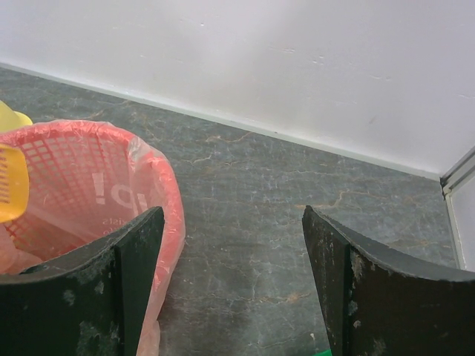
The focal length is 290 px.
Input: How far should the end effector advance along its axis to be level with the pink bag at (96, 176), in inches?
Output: 5.6 inches
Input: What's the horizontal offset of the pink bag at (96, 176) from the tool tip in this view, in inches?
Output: Left: 6.4 inches
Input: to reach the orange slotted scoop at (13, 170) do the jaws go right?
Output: No
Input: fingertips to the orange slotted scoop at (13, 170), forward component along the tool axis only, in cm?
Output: 8.3 centimeters
